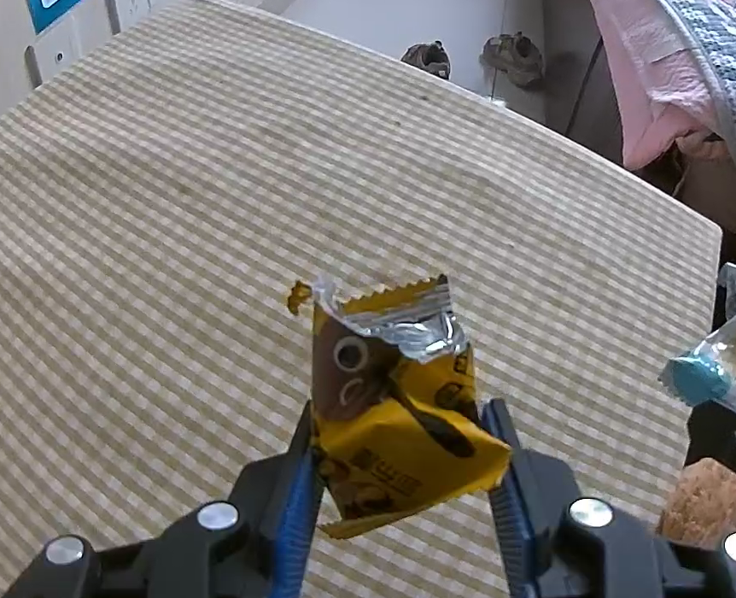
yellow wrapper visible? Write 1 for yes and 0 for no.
1

